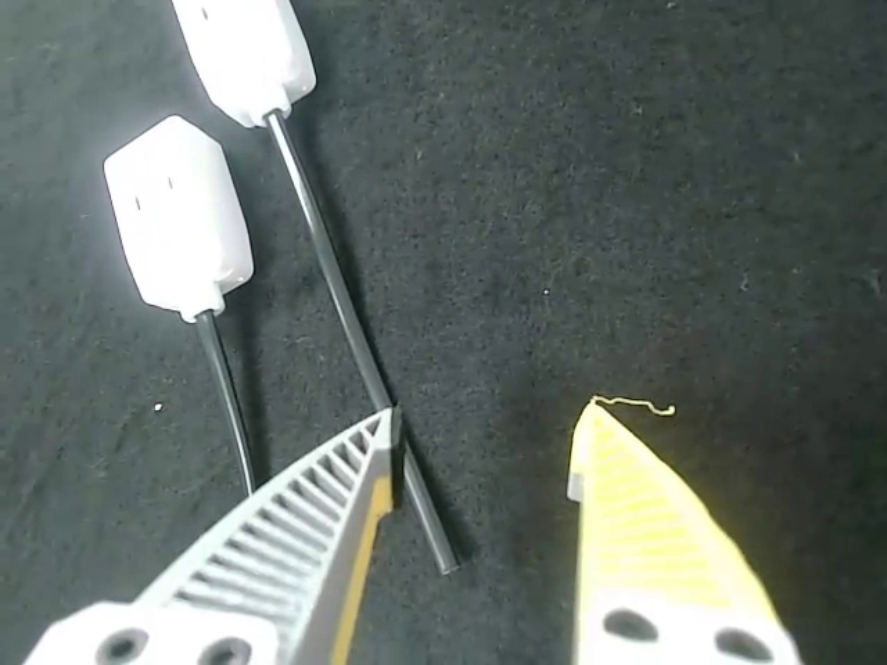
Input: Estimate the actual length of the white plug located at 173,197. (in mm) Tell me briefly.
Output: Best guess, 55 millimetres.
Input: Width across the white plug located at 173,197, please. (in mm) Answer in a sentence.
Output: It measures about 33 millimetres.
Input: the depth at the white plug located at 173,197, in mm? Tell me briefly.
Output: Roughly 172 millimetres.
